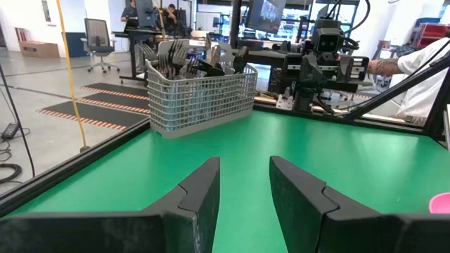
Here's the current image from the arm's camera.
Up or down in the image to point at the pink plate at [439, 202]?
Answer:
down
how far sideways is the pink plate at [439, 202] from the tool tip
Answer:
right 30.0cm
I need the approach-axis distance from the fingertips to the pink plate at [439, 202].
Answer:
17.8cm
